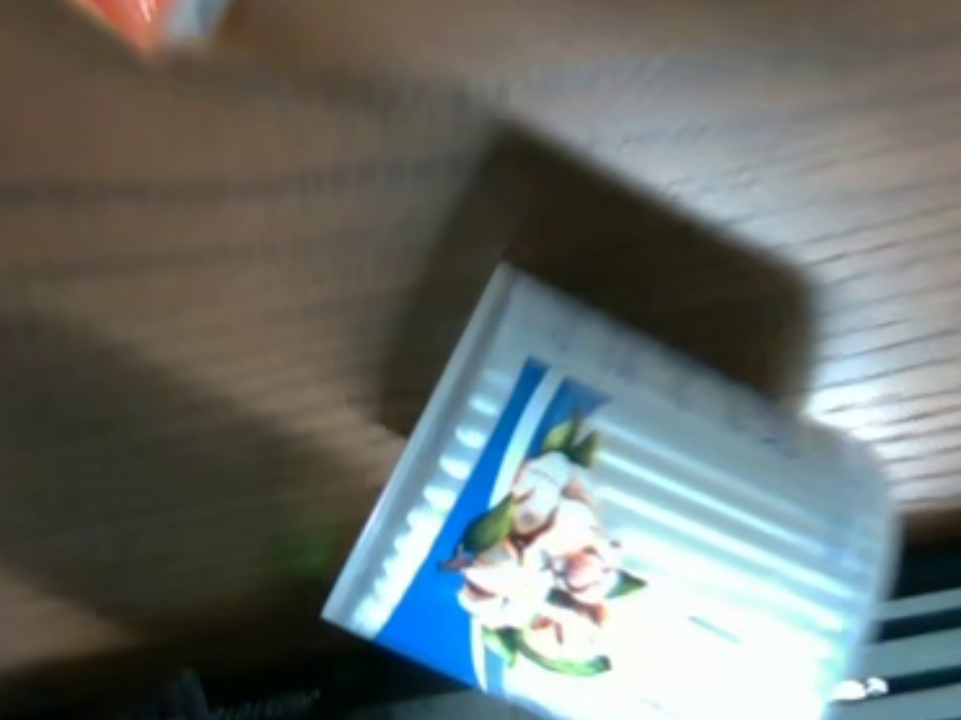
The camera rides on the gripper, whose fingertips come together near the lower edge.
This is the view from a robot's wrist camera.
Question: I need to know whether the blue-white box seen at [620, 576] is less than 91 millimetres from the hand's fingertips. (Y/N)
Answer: Y

